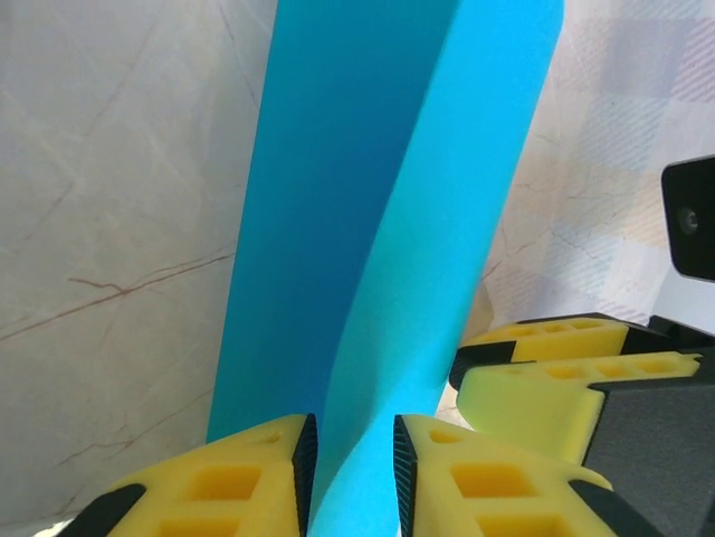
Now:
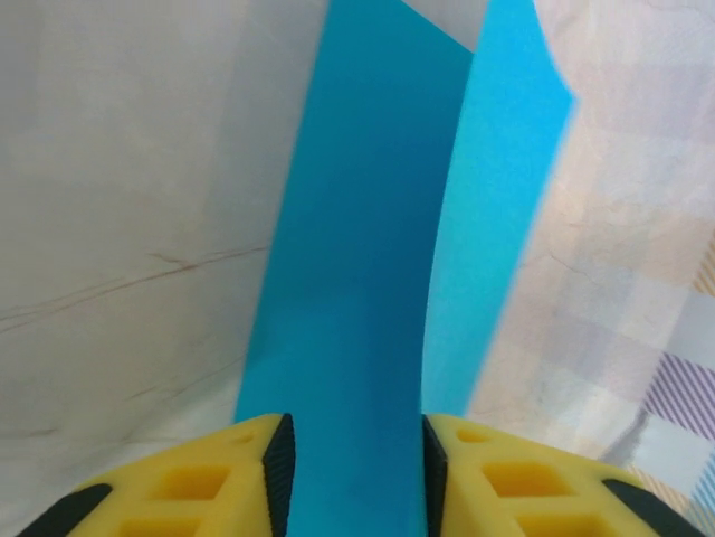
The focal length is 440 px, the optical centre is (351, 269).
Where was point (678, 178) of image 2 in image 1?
[673, 140]
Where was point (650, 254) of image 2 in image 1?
[643, 221]
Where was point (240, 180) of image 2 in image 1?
[189, 174]
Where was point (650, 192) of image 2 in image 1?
[647, 157]
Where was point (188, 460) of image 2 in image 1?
on the gripper
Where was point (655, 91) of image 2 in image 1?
[658, 44]
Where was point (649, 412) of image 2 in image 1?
hidden
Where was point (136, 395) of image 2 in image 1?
[75, 455]
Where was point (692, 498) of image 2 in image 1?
hidden
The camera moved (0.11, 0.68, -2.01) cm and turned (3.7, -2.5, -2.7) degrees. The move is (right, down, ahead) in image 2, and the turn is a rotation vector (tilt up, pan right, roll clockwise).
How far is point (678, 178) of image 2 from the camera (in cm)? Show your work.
In image 1: (673, 140)
Lens distortion: small
Corrected for the turn = (673, 140) rotated by (-3.7, 2.5, 2.7) degrees = (703, 182)
Disparity in x = 703 − 678 = 25 px
Pixels from centre = 703 − 351 = 352 px
Depth = (focal length × move right − pixels from centre × move ahead) / disparity = (440 × 0.11 − 352 × (-2.01)) / 25 = (48.4 − (-707.52)) / 25 = 755.92 / 25 = 30.2 cm
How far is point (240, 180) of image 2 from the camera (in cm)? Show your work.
In image 1: (189, 174)
Lens distortion: small
Corrected for the turn = (189, 174) rotated by (-3.7, 2.5, 2.7) degrees = (216, 198)
Disparity in x = 216 − 240 = -24 px
Pixels from centre = 216 − 351 = -135 px
Depth = (focal length × move right − pixels from centre × move ahead) / disparity = (440 × 0.11 − (-135) × (-2.01)) / (-24) = (48.4 − 271.35) / (-24) = -222.95 / (-24) = 9.3 cm
